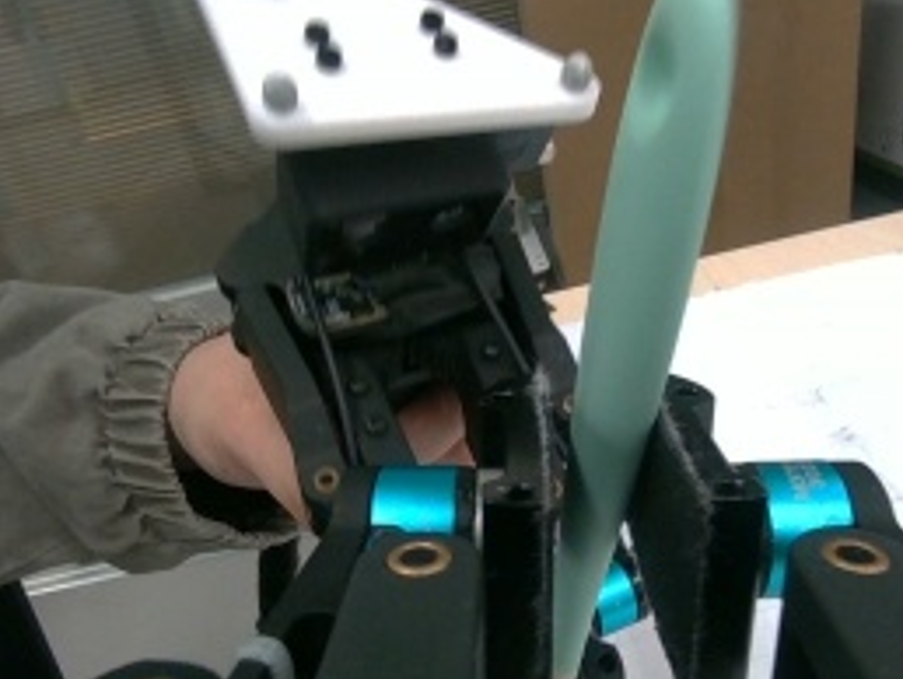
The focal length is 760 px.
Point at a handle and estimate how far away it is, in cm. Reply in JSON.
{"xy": [656, 215], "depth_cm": 8.1}
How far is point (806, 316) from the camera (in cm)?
46.3
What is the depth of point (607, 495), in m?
0.101
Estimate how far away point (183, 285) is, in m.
2.605
